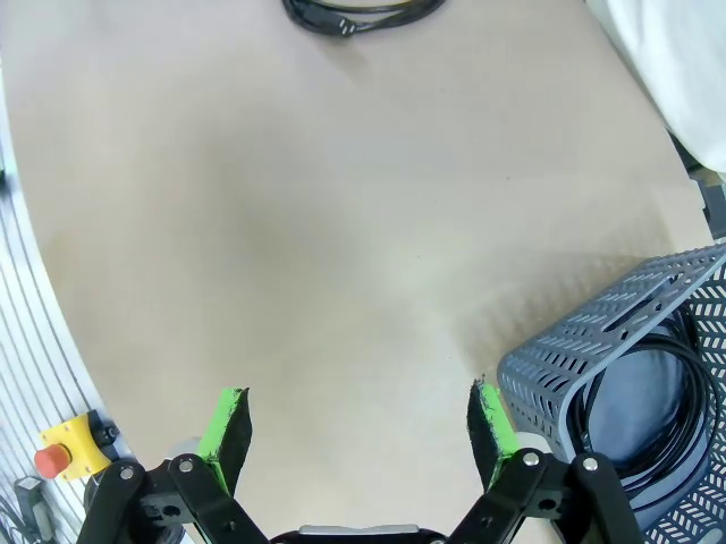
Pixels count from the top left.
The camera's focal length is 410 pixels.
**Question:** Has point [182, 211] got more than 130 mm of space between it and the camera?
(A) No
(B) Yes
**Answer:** B

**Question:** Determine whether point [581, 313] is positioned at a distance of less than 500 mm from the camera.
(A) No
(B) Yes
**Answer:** B

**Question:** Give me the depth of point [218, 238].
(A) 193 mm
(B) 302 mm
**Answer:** B

